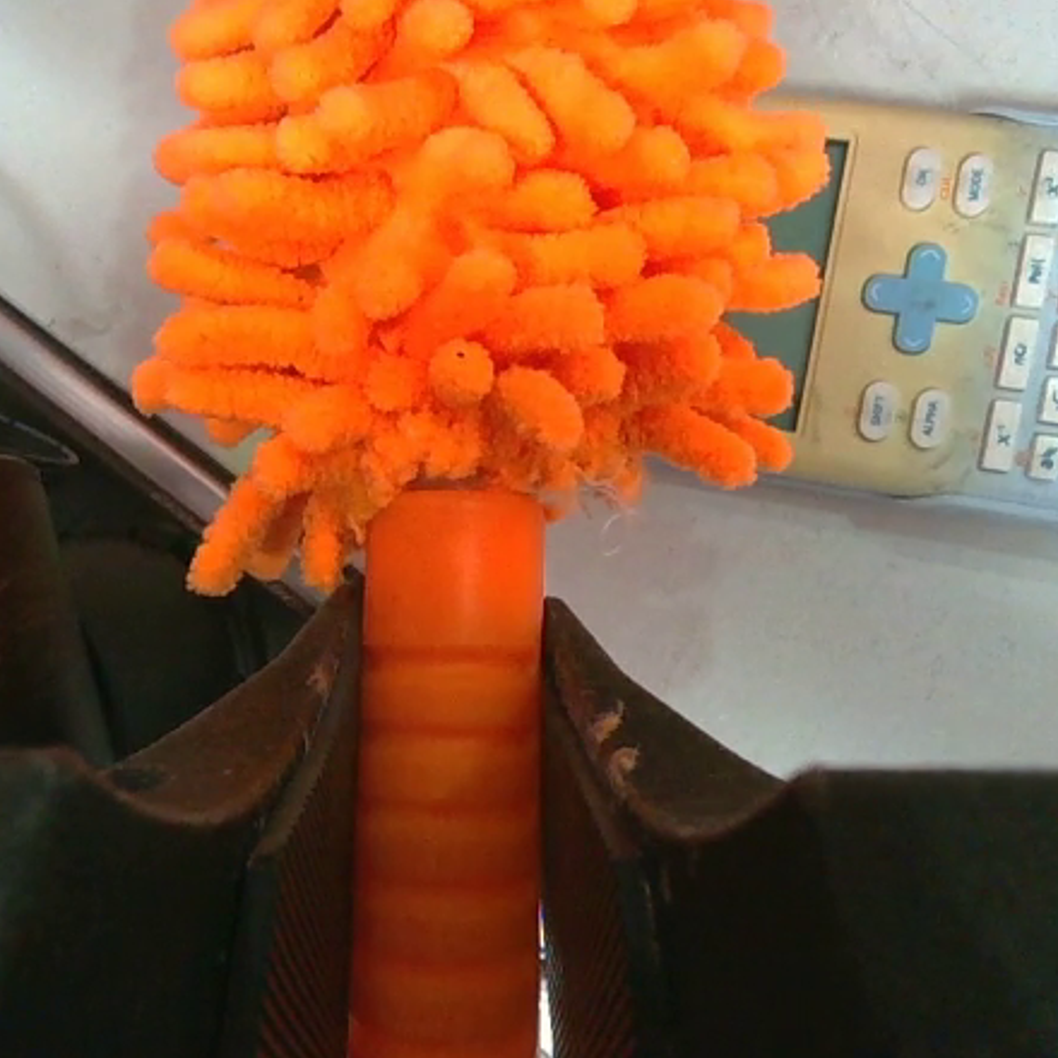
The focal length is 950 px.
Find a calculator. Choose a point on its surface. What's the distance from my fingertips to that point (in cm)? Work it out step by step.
Where the fingertips would meet: pixel (456, 611), depth ≈ 14.9 cm
Calculator: pixel (1015, 345), depth ≈ 18.5 cm
Ahead = object depth - fingertip depth = 18.5 - 14.9 = 3.6 cm
Right of the fingertips ≈ 10.9 cm
Down from the fingertips ≈ -4.8 cm
Distance = √(ahead² + right² + down²) = √(3.6² + 10.9² + (-4.8)²) = 12.4 cm
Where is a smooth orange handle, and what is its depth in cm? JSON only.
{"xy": [446, 929], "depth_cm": 10.8}
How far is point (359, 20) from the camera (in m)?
0.113
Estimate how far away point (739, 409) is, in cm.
12.5
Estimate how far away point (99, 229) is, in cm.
23.6
